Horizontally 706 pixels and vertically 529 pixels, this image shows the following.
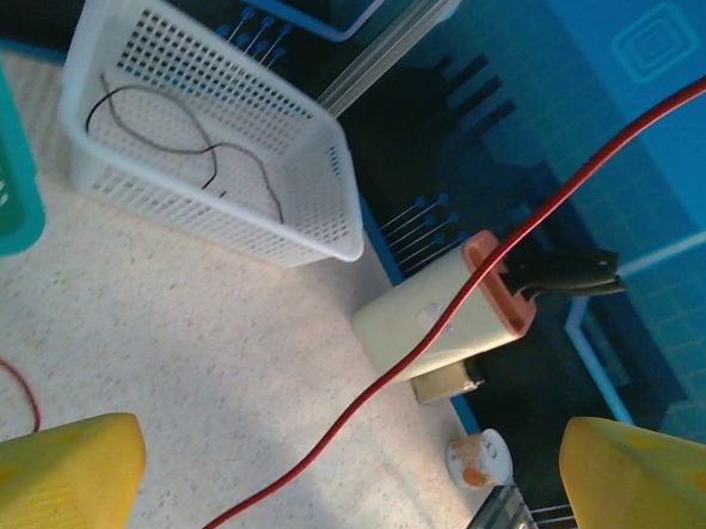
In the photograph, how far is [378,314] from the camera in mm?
635

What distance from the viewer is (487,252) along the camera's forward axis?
0.603m

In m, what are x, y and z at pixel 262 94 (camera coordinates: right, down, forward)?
(-0.124, -0.231, 0.632)

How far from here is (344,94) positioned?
0.852 meters

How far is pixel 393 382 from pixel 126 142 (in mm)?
460

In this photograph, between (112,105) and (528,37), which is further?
(528,37)

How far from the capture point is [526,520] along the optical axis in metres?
0.736

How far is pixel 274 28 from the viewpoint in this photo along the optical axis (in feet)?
2.187

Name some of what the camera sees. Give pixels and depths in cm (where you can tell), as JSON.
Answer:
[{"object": "black cable", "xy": [209, 147]}, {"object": "white basket", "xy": [226, 213], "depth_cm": 46.7}]

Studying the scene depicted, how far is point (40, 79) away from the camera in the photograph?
488 millimetres

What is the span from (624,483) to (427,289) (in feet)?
1.671

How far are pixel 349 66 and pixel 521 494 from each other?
2.571 ft

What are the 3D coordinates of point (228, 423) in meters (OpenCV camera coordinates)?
(-0.123, 0.157, 0.454)

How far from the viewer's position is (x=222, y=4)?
589 mm

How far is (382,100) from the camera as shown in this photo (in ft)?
2.730

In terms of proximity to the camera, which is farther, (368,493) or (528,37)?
(528,37)

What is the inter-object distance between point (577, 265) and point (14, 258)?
577 mm

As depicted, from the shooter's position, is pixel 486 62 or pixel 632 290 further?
pixel 486 62
